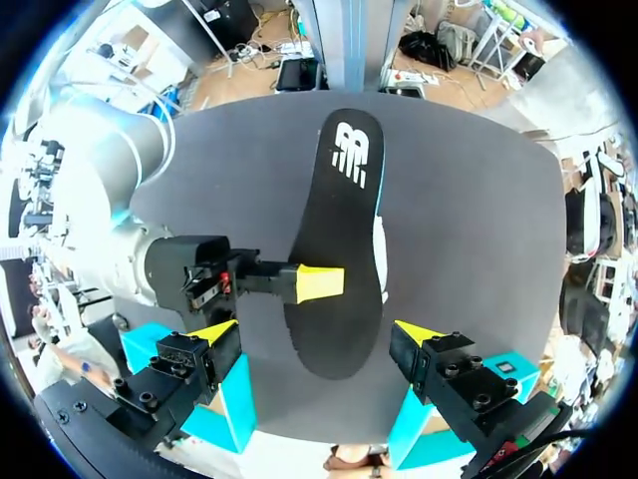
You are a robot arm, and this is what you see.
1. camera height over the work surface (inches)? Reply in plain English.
The lens's height over the work surface is 16.4 inches.
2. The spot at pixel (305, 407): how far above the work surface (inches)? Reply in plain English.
The spot at pixel (305, 407) is 0.0 inches above the work surface.
